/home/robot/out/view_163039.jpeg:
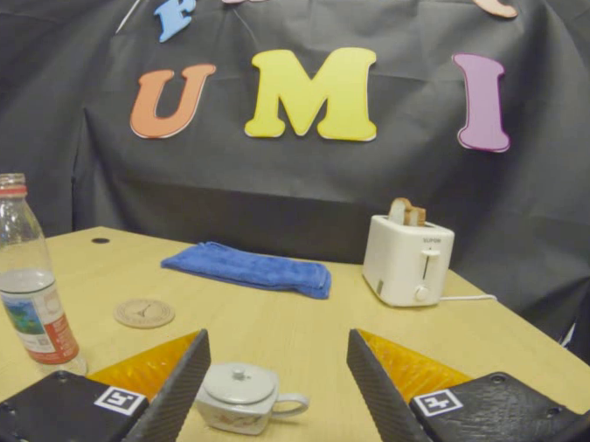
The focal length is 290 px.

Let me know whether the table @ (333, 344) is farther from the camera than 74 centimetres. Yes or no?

No

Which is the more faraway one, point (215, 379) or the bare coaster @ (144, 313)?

The bare coaster @ (144, 313)

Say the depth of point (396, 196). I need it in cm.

Approx. 65.8 centimetres

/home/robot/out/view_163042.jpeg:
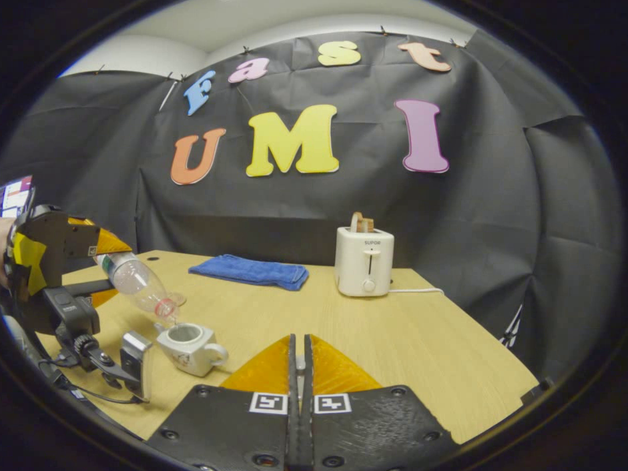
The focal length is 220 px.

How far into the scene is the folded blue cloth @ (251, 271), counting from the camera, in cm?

Approx. 59.7 centimetres

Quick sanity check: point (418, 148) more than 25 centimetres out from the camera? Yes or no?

Yes

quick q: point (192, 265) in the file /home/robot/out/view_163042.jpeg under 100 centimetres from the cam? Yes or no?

Yes

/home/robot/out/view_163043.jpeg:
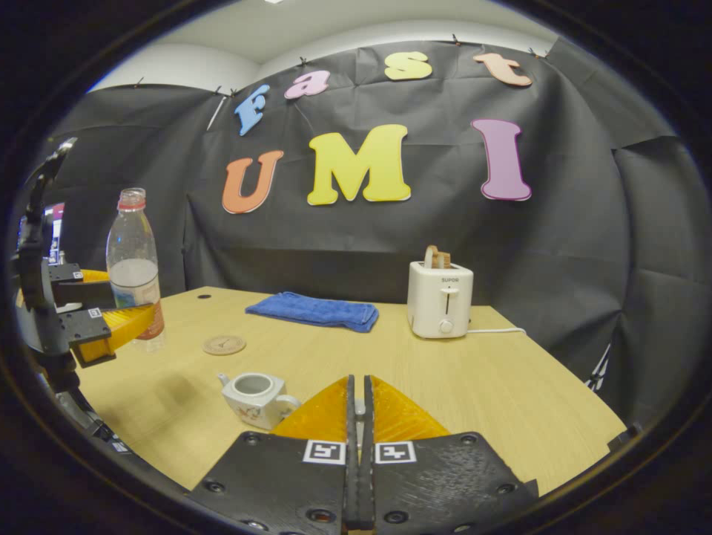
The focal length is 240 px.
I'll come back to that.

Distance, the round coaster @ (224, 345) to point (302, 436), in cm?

Approx. 42.4 centimetres

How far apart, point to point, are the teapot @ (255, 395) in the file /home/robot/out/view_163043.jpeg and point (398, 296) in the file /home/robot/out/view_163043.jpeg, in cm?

Approx. 59.4 centimetres

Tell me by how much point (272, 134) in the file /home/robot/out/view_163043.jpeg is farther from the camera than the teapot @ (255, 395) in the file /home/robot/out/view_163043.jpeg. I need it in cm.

Approx. 66.0 centimetres

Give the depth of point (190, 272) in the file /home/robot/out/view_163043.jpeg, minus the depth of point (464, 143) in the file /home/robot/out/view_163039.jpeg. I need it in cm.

43.8 centimetres

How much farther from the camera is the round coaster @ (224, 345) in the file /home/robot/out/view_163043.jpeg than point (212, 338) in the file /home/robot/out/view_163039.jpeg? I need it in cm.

7.1 centimetres

